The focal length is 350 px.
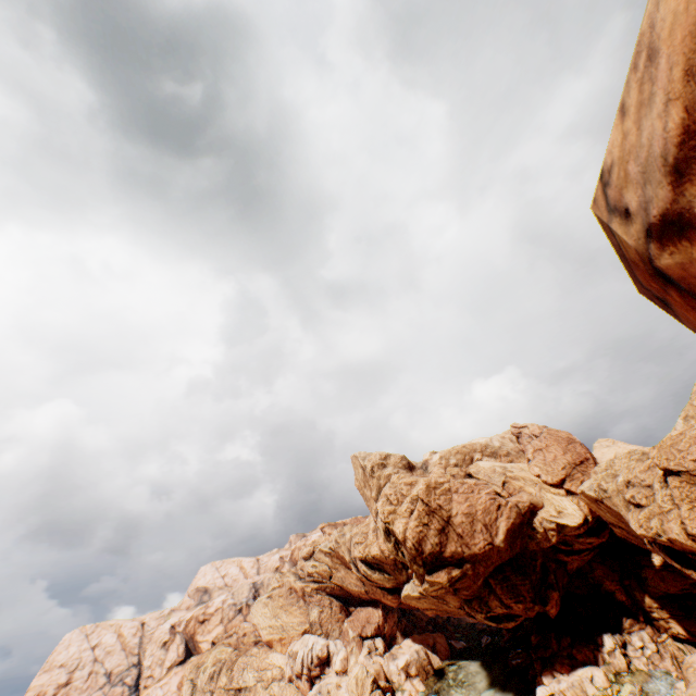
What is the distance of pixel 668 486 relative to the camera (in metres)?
36.5

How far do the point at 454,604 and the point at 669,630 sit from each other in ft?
106

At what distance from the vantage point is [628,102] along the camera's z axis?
103 inches

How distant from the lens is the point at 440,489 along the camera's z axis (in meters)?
57.7

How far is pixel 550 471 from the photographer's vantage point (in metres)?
61.3

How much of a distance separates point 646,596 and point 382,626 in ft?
169

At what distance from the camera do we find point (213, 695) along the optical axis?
249ft

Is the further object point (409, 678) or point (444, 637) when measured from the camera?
point (444, 637)

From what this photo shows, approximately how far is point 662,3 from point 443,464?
247 ft

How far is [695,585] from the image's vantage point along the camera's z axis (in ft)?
178

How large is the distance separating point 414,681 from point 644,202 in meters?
92.4

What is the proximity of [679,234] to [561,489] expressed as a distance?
2806 inches

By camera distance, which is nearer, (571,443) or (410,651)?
(571,443)

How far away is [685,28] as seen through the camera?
1911mm

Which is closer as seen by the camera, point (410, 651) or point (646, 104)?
point (646, 104)

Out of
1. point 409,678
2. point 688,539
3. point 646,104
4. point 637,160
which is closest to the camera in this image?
point 646,104

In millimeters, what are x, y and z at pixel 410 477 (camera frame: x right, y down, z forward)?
(11393, 23678, 63406)

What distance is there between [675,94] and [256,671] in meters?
111

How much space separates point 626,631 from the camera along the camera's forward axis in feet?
184

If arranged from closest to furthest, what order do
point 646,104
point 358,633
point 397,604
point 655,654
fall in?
point 646,104 < point 655,654 < point 358,633 < point 397,604

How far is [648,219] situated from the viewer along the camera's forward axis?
251 centimetres

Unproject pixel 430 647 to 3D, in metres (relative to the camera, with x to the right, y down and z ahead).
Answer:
(17.72, 64.68, 75.12)

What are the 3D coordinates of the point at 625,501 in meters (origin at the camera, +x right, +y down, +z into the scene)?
(35.46, 19.64, 44.41)
